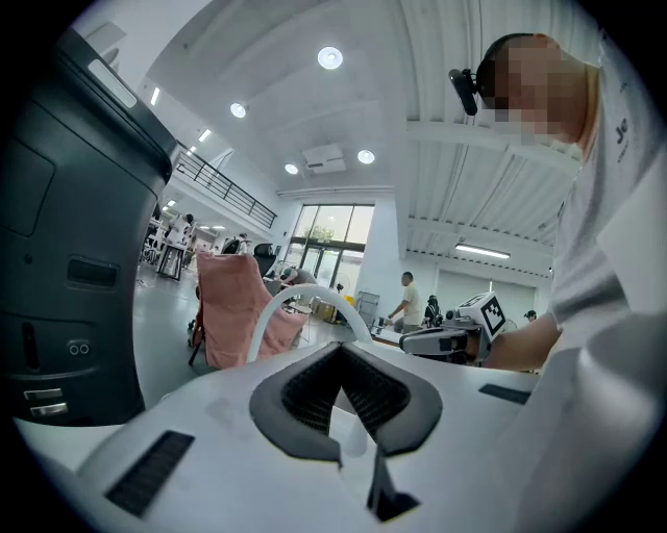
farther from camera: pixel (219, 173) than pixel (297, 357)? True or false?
true
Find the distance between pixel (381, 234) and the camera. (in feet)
15.7
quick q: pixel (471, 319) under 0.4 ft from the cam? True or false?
false
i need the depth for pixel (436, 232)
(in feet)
9.6
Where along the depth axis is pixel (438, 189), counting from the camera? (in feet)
6.5
